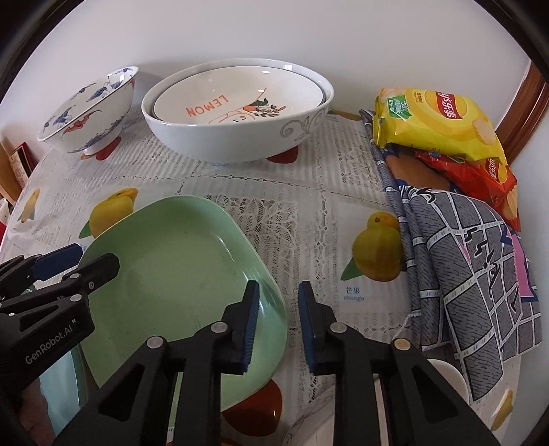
pixel x=324, y=385 distance from lens (m) = 0.109
distance from pixel x=358, y=137 to pixel x=430, y=304 (m) = 0.221
camera range to pixel x=327, y=127 (m) = 0.255
depth excess of pixel x=358, y=137 over pixel x=430, y=304 (m) = 0.135
dist pixel x=355, y=241 to pixel x=324, y=385 (m) = 0.114
less depth (pixel x=249, y=320 vs pixel x=245, y=92) = pixel x=249, y=320
